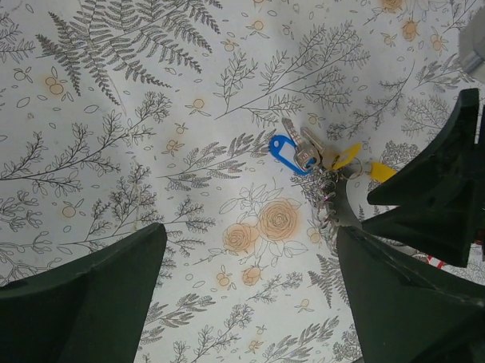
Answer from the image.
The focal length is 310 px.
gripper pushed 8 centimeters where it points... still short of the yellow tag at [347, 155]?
yes

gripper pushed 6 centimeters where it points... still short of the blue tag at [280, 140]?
yes

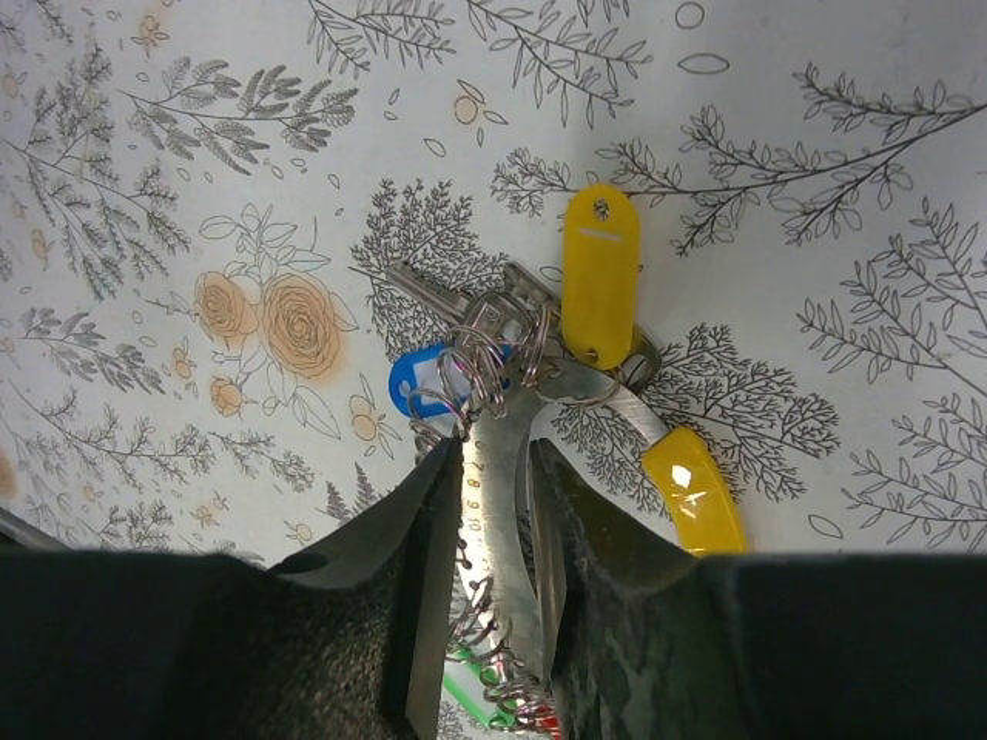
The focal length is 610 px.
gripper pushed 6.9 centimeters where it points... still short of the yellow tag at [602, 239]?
no

